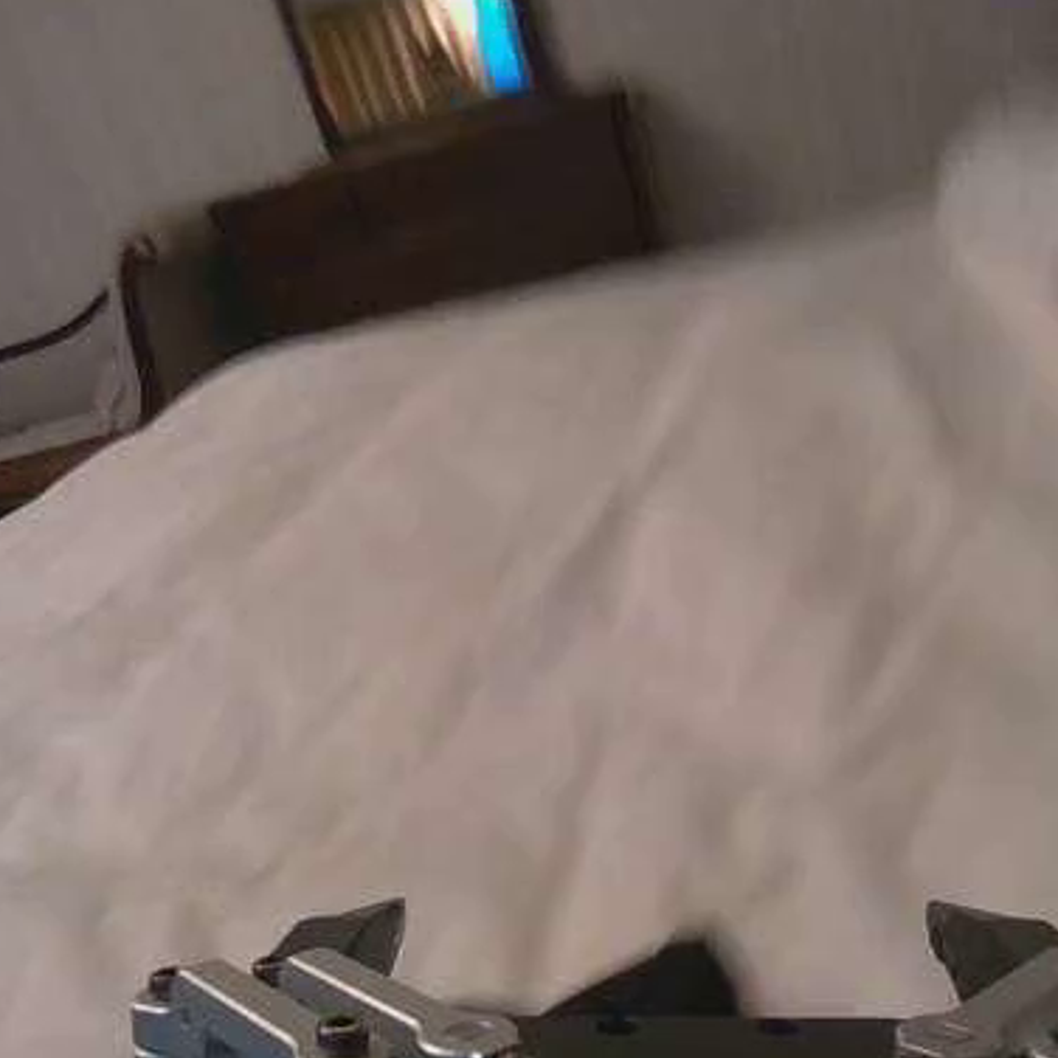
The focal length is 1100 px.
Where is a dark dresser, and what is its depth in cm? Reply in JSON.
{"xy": [521, 189], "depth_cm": 280.2}
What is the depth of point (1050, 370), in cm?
72.2
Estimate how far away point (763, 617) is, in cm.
47.9
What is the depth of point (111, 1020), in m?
0.366
